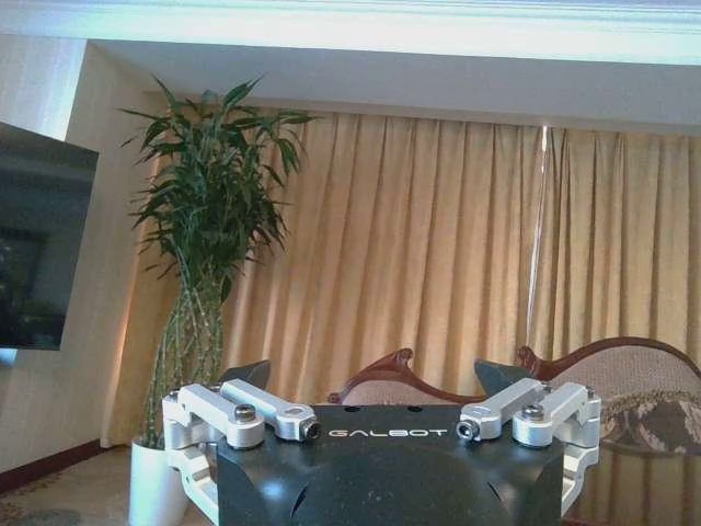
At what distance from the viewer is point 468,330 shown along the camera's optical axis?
258.0cm

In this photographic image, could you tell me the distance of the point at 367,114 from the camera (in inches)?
111.42

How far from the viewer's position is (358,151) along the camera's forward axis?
281.1 centimetres

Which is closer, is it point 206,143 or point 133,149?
point 206,143

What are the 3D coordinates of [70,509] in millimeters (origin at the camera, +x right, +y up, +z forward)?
(-1283, -1098, 1947)

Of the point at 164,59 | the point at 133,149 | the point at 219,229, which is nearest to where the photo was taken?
the point at 219,229

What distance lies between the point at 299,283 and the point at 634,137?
2.29m

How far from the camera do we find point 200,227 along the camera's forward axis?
6.587 ft

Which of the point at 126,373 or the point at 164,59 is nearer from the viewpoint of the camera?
the point at 164,59

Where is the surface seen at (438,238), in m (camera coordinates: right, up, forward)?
(0.533, 0.184, 2.662)

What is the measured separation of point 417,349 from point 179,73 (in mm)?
2129

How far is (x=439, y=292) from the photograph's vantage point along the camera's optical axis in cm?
260.9

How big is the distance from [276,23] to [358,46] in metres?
0.43

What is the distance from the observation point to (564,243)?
102.49 inches

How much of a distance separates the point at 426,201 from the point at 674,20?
1423 mm

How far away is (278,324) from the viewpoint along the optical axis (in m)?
2.68

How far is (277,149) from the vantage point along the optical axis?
9.343ft

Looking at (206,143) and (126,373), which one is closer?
(206,143)

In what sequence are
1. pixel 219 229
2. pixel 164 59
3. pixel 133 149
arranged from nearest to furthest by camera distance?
pixel 219 229, pixel 164 59, pixel 133 149

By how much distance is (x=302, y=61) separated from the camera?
7.258 feet

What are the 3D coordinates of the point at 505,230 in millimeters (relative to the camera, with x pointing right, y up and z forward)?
(935, 229, 2628)

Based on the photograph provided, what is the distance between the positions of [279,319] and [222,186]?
96.2cm

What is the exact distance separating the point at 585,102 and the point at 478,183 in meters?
0.71
